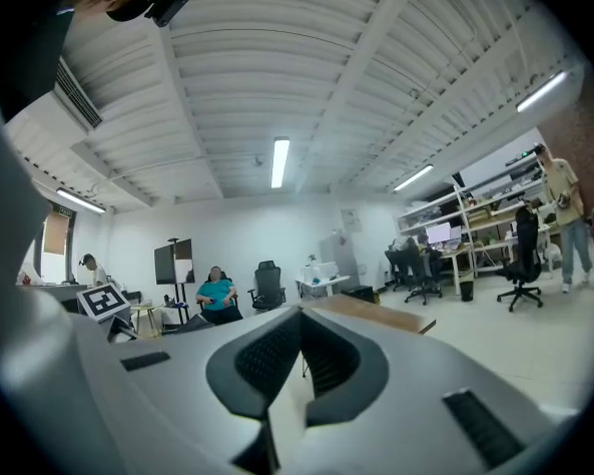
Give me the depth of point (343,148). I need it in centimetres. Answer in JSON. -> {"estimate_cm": 218.2}
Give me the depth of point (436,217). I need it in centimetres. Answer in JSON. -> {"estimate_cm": 318.9}
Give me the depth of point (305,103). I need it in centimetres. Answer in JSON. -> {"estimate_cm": 133.9}
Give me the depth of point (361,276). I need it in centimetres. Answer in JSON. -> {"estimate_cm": 297.8}
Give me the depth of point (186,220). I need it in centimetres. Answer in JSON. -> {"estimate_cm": 263.8}
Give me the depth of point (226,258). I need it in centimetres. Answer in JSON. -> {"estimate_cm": 266.8}
